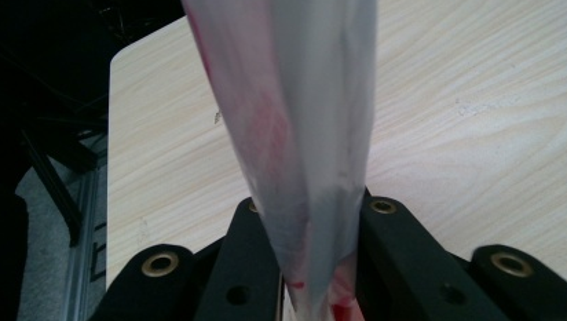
Operator: Where along the depth axis is point (33, 226), counting from the camera?
Robot: ~108.8 cm.
Operator: How far back from the lens is point (551, 77)?
Robot: ~18.7 cm.
Operator: Roughly how far is point (551, 77) from point (33, 226) in the actual scene?
Robot: ~144.0 cm.
Operator: what's the gap in depth from point (383, 229) to point (191, 190)
Robot: ~15.4 cm.
Operator: So how far away from us is point (112, 168) in this picture?
Robot: ~26.5 cm.
